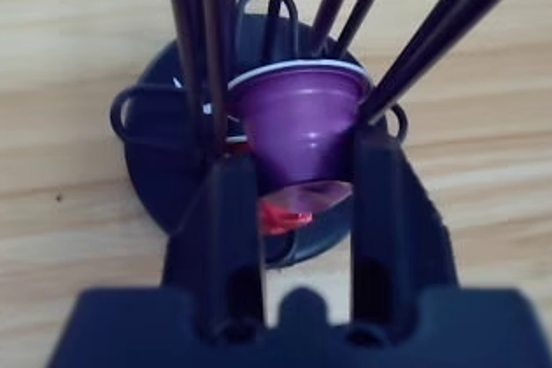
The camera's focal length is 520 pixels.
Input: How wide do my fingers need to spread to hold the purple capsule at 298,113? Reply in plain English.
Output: I'd say 0.027 m.
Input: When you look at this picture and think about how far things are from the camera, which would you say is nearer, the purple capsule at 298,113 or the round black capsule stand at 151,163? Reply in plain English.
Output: It's the purple capsule.
